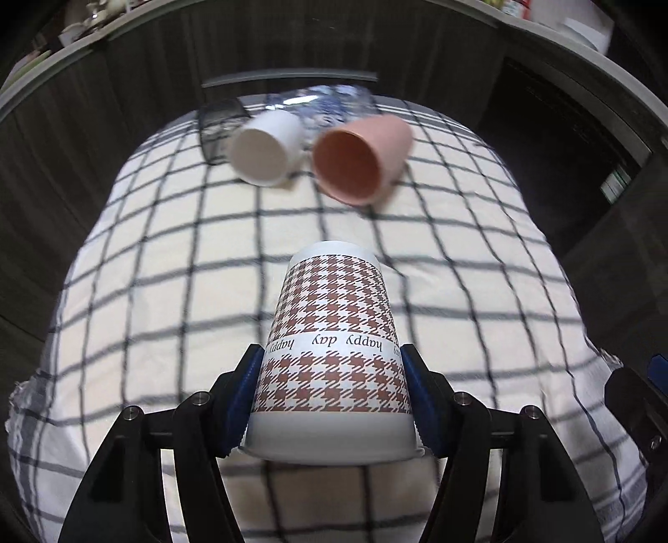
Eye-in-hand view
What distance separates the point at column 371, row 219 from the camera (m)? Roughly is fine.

about 0.23m

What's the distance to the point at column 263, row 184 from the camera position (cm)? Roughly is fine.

about 24cm

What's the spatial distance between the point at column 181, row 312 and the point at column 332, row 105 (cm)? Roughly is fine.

about 25cm

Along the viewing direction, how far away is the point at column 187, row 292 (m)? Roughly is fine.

about 0.18m

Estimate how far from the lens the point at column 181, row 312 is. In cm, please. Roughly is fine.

about 17cm

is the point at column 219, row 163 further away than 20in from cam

no

